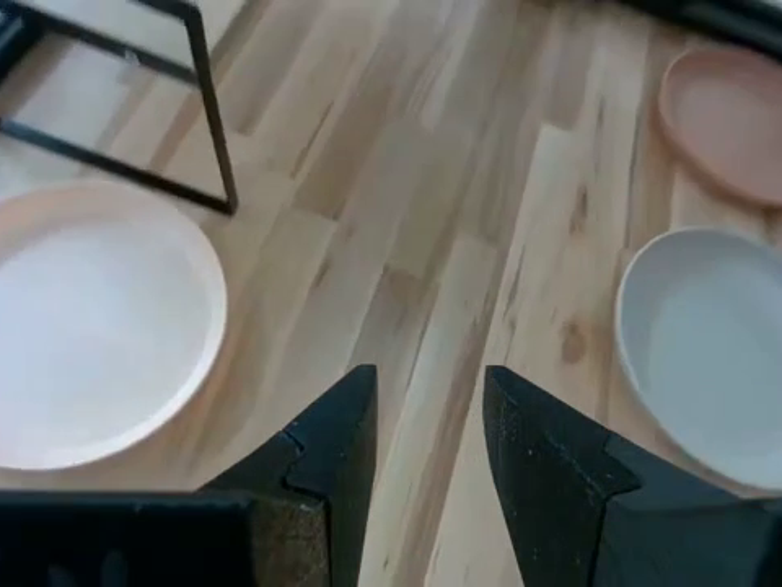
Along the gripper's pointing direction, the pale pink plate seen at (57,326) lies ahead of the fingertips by 21.0 cm.
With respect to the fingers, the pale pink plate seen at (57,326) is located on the left.
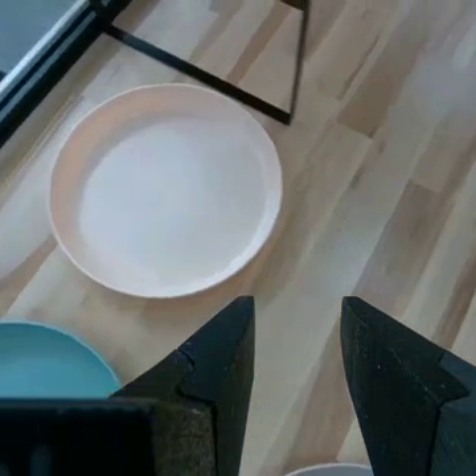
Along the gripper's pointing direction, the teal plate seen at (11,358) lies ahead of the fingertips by 16.7 cm.
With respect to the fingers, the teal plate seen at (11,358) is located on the left.
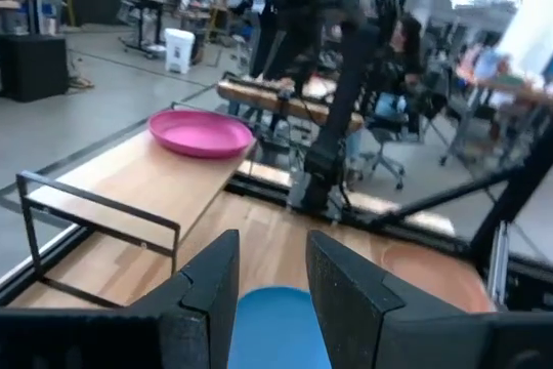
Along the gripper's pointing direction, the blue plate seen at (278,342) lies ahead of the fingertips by 25.1 cm.
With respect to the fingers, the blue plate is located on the right.
